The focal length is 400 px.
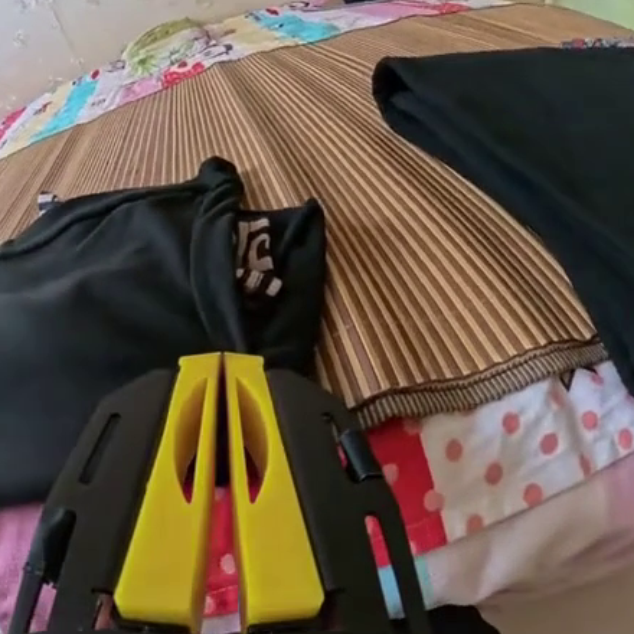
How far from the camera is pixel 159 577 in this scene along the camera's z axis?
0.054 meters

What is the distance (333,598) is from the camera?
5.8 centimetres

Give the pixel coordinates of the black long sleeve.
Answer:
(56, 311)

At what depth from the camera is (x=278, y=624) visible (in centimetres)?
5.3

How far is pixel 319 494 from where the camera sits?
2.96 inches

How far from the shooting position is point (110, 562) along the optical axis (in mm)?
54

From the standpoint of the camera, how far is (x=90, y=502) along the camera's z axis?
0.063 m

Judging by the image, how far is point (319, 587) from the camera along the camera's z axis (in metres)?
0.059

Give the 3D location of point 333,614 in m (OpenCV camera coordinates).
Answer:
(0.005, 0.048, 0.056)

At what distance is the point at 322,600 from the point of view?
0.057m

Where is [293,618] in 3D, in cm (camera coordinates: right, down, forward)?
(-0.1, 4.8, 5.4)
